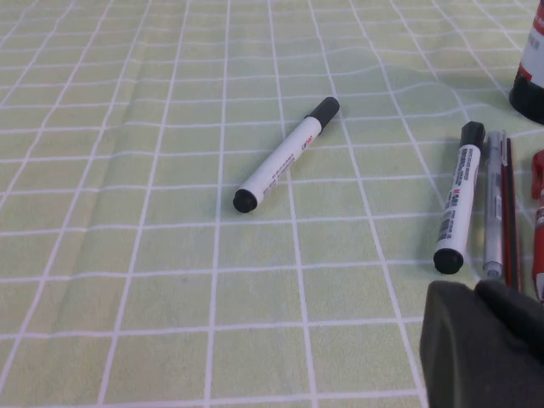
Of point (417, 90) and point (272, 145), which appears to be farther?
point (417, 90)

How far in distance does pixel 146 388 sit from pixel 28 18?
1.688 ft

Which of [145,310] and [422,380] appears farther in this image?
[145,310]

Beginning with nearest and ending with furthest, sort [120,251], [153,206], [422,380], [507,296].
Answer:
[507,296], [422,380], [120,251], [153,206]

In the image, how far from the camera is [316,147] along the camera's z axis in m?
0.381

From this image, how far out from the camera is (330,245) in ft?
0.998

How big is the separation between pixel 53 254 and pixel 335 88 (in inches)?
10.62

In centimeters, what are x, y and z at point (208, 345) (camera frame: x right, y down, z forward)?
(-2.9, 6.7, 25.5)

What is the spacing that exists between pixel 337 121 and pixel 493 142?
115 mm

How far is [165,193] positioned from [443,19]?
0.390 meters

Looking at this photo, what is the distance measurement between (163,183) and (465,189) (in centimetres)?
19.6

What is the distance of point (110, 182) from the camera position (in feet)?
1.166

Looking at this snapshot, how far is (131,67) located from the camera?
490mm

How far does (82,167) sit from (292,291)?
0.618 ft

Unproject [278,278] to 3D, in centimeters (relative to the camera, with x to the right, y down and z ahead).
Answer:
(0.7, 3.8, 28.6)

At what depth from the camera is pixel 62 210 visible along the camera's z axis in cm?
33.5

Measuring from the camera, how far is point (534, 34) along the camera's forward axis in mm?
383

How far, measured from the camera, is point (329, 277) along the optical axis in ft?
0.936

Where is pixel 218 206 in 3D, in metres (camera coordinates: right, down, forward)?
(-0.032, -0.003, 0.334)

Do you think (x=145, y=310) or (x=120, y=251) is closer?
(x=145, y=310)

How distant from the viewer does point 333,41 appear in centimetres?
52.6

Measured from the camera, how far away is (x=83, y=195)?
1.136 feet

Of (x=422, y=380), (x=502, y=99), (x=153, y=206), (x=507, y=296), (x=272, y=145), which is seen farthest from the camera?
(x=502, y=99)
